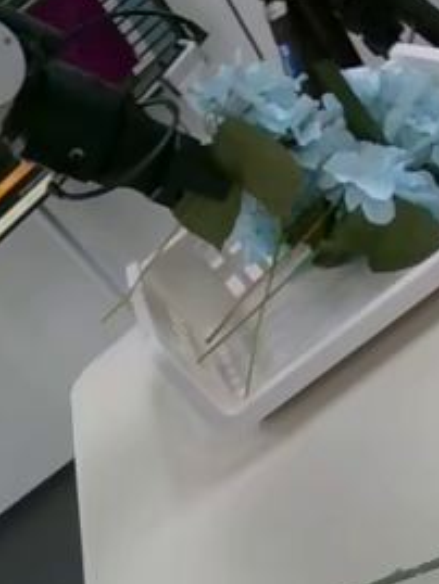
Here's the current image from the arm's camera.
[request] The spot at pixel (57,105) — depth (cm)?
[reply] I'd estimate 72.2 cm.
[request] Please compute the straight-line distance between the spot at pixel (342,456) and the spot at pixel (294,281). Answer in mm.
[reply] Around 308 mm.
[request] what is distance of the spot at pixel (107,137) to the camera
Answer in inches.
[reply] Roughly 29.3 in.
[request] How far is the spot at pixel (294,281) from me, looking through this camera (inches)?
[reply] Looks like 36.3 in.
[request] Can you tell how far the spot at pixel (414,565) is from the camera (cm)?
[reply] About 51.6 cm from the camera.
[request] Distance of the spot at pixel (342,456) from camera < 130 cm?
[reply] Yep.
